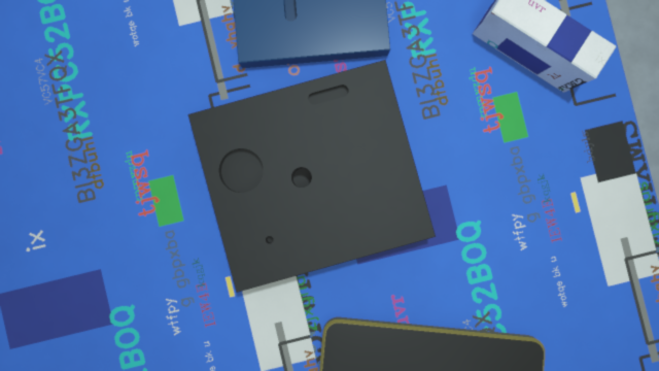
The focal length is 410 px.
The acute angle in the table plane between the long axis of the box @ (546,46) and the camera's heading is 58°.
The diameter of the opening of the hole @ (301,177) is 13 millimetres.
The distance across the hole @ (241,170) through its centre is 28 millimetres.
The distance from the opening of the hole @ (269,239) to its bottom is 7 millimetres.
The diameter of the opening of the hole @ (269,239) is 5 millimetres.
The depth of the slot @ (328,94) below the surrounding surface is 5 millimetres.
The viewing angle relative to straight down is 1°.
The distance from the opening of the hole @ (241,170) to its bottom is 6 millimetres.
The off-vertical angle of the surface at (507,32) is 0°.
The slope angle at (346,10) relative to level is 0°.
